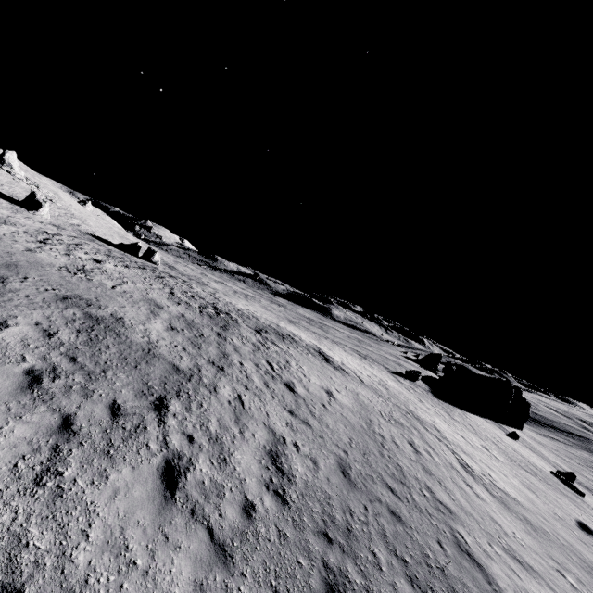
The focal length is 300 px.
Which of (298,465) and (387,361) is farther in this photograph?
(387,361)

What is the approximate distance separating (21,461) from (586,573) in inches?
825

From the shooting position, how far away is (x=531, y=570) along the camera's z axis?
33.3 feet

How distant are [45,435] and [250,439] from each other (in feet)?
16.4

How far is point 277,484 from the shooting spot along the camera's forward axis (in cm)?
794

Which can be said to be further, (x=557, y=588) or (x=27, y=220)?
(x=27, y=220)

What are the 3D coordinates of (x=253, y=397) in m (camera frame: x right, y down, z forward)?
(-1.66, 3.90, 11.39)

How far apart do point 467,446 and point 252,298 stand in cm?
5245

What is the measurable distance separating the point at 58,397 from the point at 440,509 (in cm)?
1254

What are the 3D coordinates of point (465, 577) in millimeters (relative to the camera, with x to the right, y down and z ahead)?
(4585, 7625, 8039)

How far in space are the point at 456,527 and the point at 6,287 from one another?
690 inches

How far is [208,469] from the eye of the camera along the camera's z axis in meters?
7.24

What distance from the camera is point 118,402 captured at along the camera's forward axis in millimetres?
7773

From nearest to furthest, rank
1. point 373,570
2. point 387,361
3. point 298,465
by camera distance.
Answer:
point 373,570 < point 298,465 < point 387,361

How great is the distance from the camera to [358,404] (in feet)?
55.5

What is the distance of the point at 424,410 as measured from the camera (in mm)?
25422

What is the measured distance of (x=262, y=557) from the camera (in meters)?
5.99

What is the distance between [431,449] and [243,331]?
13.1 metres

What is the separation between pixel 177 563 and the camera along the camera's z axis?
5129mm

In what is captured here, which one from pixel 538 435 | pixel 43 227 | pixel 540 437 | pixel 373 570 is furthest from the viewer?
pixel 538 435

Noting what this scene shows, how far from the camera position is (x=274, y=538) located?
6.48 meters

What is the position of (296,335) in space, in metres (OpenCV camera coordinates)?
(0.05, 3.93, 29.61)

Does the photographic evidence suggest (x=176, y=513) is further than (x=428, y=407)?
No
